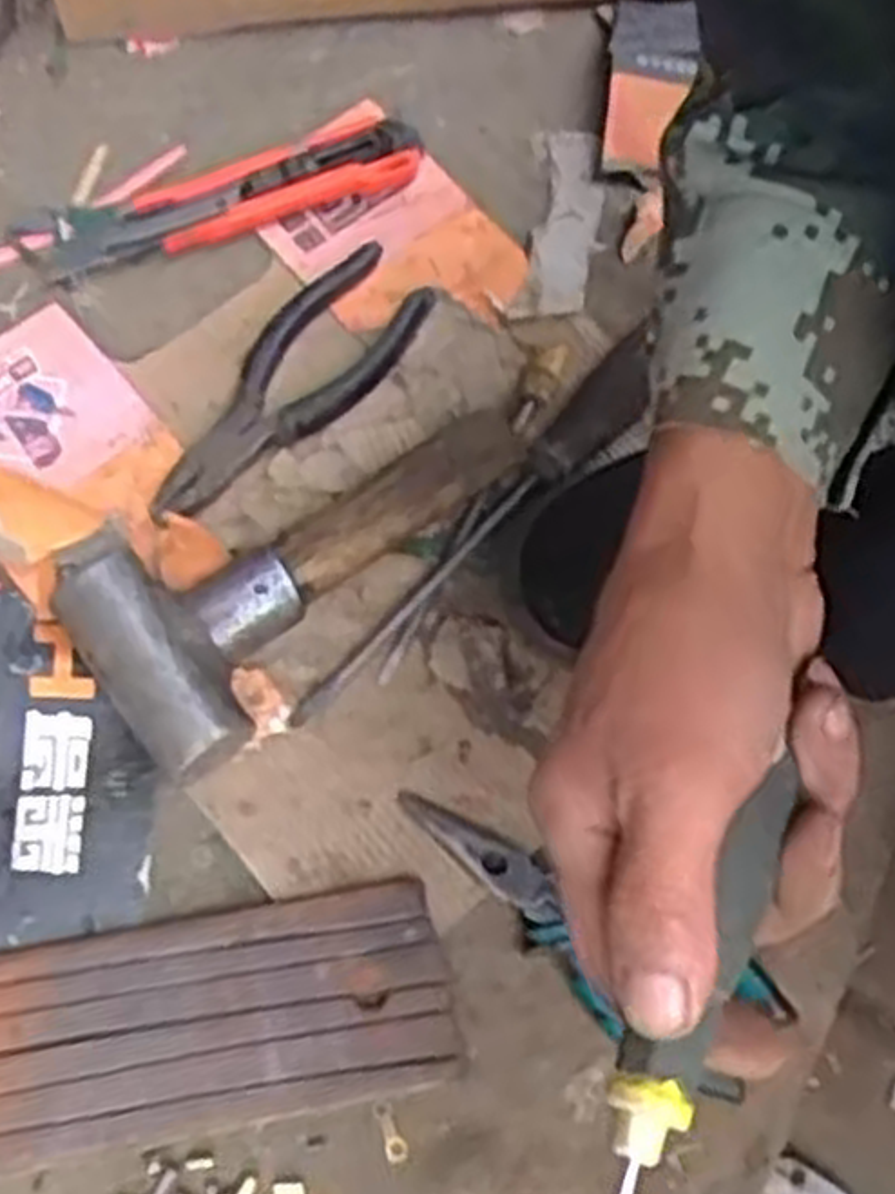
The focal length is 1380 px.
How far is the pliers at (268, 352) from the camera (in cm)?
60.0
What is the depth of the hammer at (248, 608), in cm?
56.2
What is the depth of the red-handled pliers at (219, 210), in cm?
63.8
